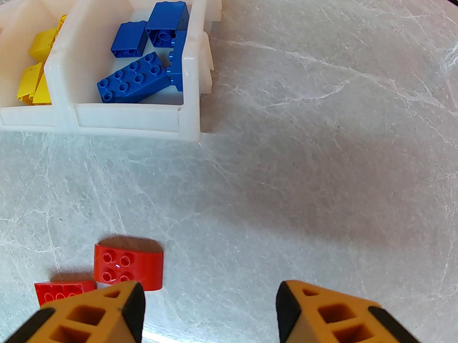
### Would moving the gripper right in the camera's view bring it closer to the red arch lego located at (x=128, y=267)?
no

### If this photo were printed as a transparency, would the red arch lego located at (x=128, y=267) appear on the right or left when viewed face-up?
left

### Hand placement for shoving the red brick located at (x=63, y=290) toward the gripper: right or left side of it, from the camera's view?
left

